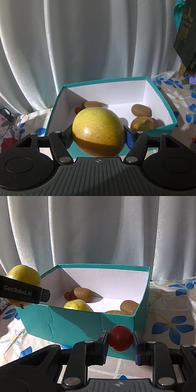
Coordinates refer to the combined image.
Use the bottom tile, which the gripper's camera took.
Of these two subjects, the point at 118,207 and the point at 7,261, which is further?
the point at 7,261

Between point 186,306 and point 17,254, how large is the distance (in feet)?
2.06

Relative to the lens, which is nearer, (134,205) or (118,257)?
(134,205)

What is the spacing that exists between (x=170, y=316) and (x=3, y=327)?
48.6 centimetres

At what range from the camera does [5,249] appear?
0.53 meters

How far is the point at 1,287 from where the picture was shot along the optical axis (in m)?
0.12

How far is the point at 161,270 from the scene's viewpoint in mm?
517

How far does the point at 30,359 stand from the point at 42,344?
30.3cm

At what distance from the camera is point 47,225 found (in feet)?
1.56

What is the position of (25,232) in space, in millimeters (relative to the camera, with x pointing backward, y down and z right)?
(-470, -204, -248)

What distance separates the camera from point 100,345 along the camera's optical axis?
0.10 meters

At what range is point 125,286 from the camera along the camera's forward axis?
0.44 m

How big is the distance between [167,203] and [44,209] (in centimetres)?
38.7

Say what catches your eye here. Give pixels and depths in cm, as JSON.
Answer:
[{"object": "teal box", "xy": [79, 321], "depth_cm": 27.2}, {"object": "small red tomato", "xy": [120, 338], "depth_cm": 12.8}]

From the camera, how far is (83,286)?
499 millimetres

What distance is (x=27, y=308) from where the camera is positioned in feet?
1.05

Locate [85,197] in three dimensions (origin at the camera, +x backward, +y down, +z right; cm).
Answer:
(-41.9, -29.1, -4.6)

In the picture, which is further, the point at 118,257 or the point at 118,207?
the point at 118,257
